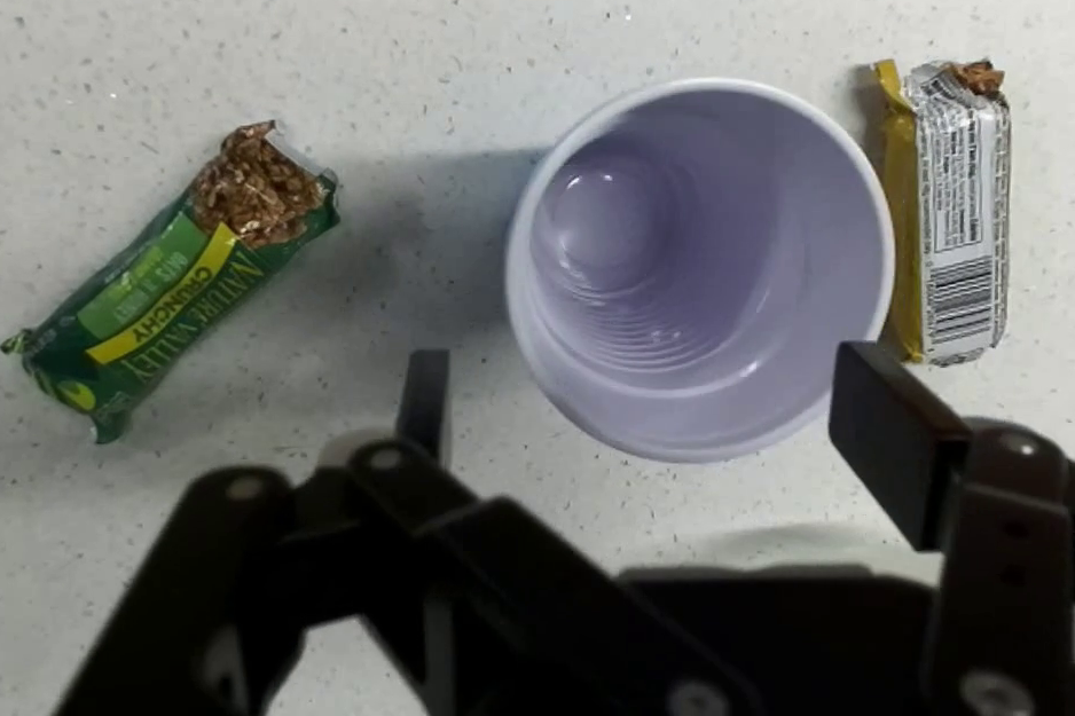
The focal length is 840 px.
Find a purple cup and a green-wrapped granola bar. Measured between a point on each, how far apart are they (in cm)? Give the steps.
Purple cup: at (711, 248), depth ≈ 28.7 cm
Green-wrapped granola bar: at (166, 292), depth ≈ 28.0 cm
Offset in the image plane ≈ 18.4 cm
Depth offset = 28.7 − 28.0 = 0.7 cm
Total distance = √(offset in the image plane² + depth offset²) = √(18.4² + 0.7²) = 18.4 cm
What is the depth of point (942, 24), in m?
0.315
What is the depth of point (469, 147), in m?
0.306
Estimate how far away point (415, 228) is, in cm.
31.1
